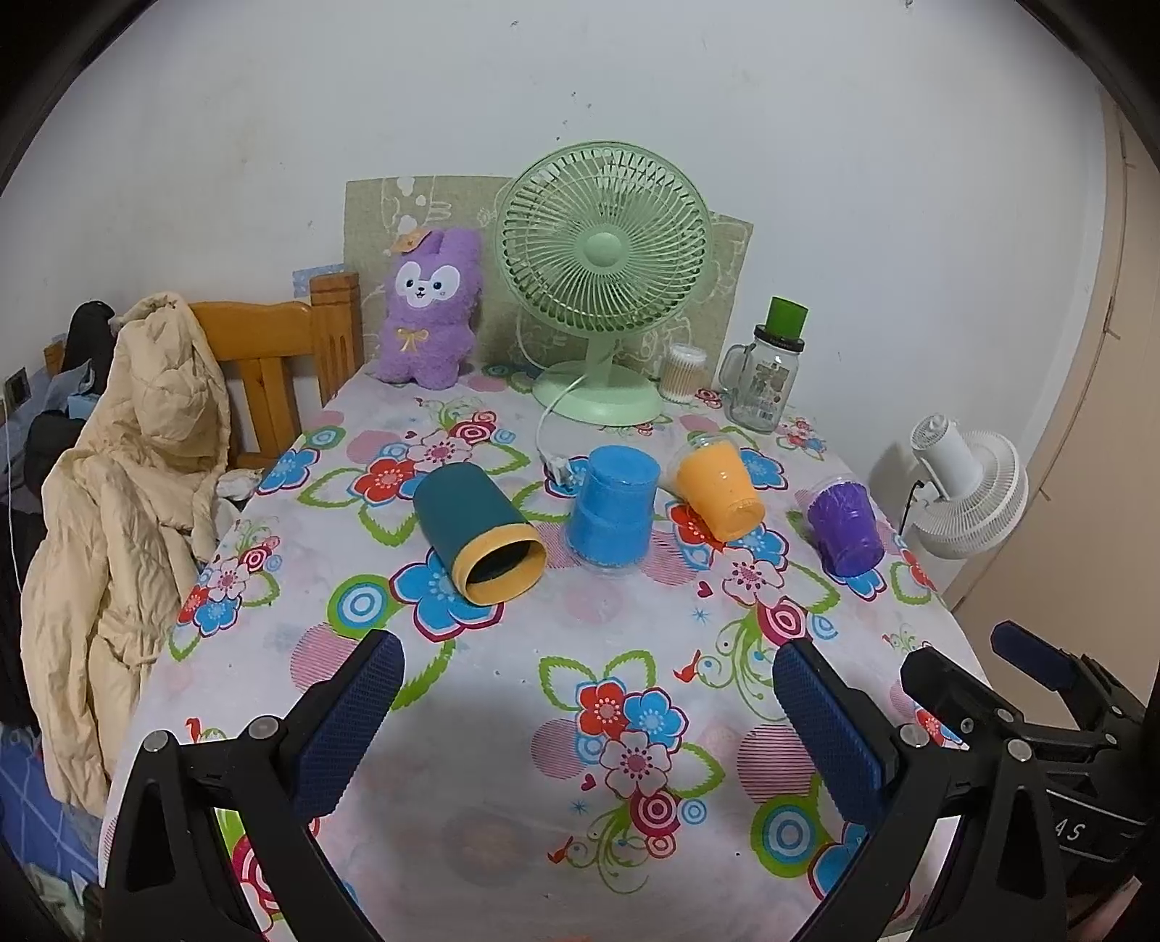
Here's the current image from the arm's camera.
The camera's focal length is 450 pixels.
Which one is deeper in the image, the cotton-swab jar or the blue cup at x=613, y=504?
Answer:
cotton-swab jar
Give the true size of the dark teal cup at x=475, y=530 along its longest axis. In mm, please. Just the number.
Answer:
113
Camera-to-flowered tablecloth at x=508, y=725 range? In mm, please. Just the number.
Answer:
235
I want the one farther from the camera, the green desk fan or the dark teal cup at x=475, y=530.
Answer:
green desk fan
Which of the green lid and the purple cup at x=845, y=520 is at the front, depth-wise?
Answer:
purple cup
